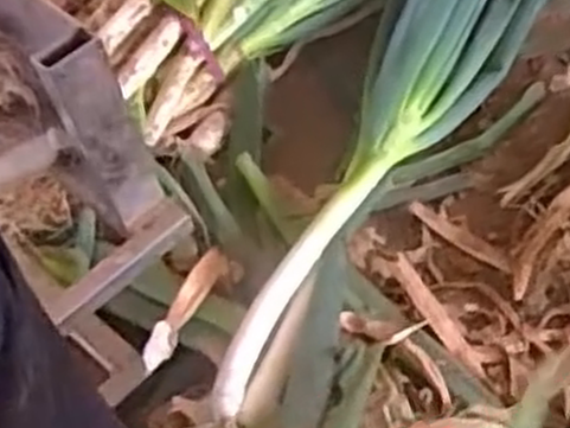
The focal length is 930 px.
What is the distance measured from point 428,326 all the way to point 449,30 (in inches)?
14.03

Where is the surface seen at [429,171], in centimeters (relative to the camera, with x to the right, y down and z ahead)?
(15.2, -4.4, 96.2)

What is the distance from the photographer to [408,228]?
939mm

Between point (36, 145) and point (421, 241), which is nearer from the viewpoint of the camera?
point (36, 145)

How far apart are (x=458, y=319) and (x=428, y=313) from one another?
0.028 meters

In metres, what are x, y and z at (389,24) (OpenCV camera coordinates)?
(0.118, -0.216, 1.041)

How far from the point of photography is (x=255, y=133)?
3.312 feet

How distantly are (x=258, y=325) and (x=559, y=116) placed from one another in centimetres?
40.6

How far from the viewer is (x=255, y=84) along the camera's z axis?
1020mm

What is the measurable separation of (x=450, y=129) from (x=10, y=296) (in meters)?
0.599

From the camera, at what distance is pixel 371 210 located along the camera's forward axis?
0.921 m

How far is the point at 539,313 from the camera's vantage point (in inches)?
33.22

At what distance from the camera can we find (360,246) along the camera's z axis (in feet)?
3.063

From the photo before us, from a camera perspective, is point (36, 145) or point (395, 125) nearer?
point (36, 145)

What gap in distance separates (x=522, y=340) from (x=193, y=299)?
29.7cm

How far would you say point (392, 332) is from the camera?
83.3cm

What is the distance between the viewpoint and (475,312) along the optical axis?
0.860 meters

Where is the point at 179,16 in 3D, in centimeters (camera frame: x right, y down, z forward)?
(-10.6, -20.4, 97.4)

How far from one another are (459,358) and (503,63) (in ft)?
1.193

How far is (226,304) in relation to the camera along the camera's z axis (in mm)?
881
